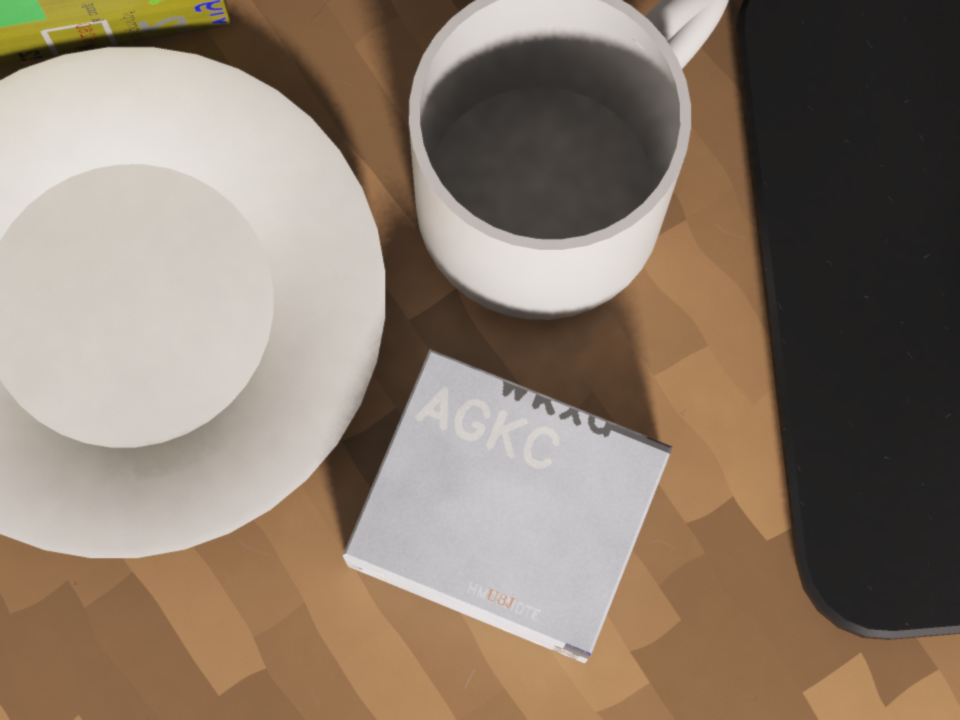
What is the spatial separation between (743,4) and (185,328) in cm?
20.5

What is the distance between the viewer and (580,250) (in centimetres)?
58.0

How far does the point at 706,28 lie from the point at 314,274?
142mm

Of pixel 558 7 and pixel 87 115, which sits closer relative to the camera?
pixel 558 7

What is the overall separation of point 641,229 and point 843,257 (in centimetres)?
9.1

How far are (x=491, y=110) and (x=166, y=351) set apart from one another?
128 millimetres

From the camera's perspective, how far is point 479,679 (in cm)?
63.5

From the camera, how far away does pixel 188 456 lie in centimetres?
64.1

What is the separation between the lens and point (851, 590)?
0.63m

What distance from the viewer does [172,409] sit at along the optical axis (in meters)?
0.65

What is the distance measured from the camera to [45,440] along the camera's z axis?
2.111 feet

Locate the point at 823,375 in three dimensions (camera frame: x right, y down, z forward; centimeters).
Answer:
(10.6, 0.5, 64.5)

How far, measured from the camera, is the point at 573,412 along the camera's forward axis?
62.2cm

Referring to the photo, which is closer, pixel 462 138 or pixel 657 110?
pixel 657 110

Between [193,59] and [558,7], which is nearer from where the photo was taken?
[558,7]

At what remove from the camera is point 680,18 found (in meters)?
0.60

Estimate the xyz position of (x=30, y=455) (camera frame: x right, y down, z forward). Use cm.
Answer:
(-13.7, 2.9, 63.9)
